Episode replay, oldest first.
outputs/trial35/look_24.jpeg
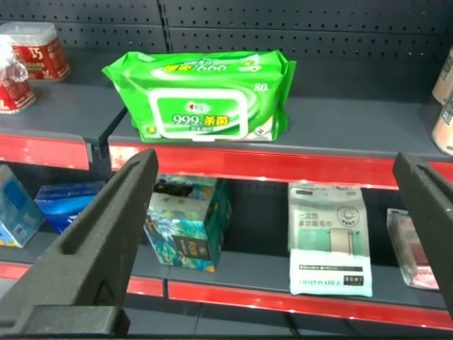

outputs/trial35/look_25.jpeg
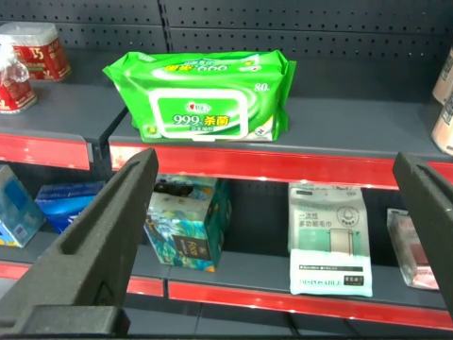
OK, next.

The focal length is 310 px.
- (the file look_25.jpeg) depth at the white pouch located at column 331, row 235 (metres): 0.678
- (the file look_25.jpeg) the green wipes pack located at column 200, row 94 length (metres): 0.195
